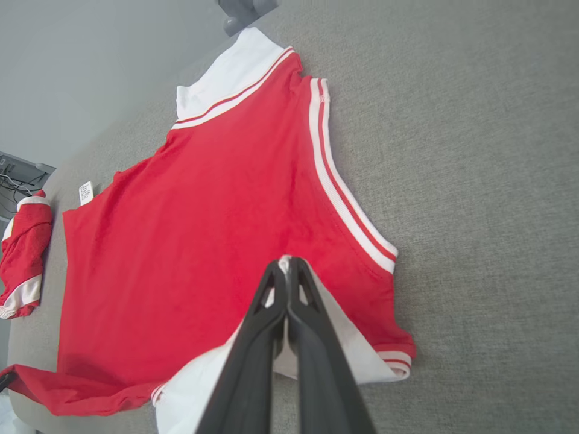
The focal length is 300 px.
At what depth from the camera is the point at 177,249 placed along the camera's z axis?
10.86 inches

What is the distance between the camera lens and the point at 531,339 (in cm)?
14.1

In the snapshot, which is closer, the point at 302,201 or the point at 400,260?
the point at 400,260

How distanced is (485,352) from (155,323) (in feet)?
0.86

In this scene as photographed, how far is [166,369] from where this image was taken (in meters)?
0.25

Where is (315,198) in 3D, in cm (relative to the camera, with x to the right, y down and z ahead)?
(1.8, -1.3, 21.4)

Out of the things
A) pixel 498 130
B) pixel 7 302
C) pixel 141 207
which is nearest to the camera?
pixel 498 130

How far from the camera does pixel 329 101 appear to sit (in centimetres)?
23.0

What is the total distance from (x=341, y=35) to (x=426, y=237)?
0.19 meters

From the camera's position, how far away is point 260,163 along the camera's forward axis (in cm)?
25.1

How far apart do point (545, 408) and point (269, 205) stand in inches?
7.75

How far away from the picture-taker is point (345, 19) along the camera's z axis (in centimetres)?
26.7

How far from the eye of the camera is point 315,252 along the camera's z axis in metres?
0.20

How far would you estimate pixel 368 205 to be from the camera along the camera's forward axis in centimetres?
19.9

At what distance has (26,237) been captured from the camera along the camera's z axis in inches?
17.95

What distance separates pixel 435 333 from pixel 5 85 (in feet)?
3.43

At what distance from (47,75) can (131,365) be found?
771mm

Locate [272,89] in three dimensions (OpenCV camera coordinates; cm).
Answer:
(-1.5, -11.0, 26.7)

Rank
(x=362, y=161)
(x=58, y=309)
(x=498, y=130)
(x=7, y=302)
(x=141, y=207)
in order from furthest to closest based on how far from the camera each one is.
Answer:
(x=7, y=302) → (x=58, y=309) → (x=141, y=207) → (x=362, y=161) → (x=498, y=130)

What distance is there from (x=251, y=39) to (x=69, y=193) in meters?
0.39

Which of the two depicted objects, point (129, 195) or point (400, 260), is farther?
point (129, 195)

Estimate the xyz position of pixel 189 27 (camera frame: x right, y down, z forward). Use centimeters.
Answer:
(-20.2, -38.3, 62.2)

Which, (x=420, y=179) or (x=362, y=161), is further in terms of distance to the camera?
(x=362, y=161)
